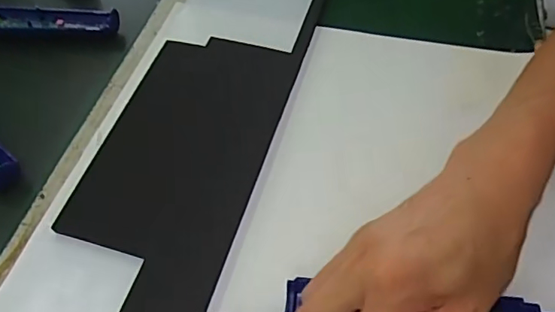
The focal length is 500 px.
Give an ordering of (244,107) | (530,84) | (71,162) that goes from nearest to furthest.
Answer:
(530,84) → (71,162) → (244,107)

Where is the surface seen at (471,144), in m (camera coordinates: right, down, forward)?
(0.116, -0.007, 0.308)

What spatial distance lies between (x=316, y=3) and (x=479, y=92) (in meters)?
0.191

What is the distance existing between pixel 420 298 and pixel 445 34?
0.314 meters

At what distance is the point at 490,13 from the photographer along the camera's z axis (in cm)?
50.3

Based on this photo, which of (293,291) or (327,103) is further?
(327,103)

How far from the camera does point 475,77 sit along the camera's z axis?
46.0 cm

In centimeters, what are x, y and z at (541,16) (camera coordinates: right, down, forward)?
(25.6, -13.6, 49.9)

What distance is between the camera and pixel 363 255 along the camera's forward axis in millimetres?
273

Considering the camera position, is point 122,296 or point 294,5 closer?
point 122,296

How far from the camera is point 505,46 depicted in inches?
18.80

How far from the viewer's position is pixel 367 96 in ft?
1.501

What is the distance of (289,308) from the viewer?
33.2 cm

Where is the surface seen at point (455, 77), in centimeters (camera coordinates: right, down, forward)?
(16.1, -7.2, 46.3)

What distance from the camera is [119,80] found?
47.3 cm

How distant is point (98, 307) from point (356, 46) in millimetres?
324

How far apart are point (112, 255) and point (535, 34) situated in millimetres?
424

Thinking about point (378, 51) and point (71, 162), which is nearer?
point (71, 162)

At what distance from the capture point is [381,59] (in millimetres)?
479

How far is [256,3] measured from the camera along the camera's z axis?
521mm

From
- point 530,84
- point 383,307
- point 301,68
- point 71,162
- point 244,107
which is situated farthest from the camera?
point 244,107

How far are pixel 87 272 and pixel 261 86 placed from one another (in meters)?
0.242
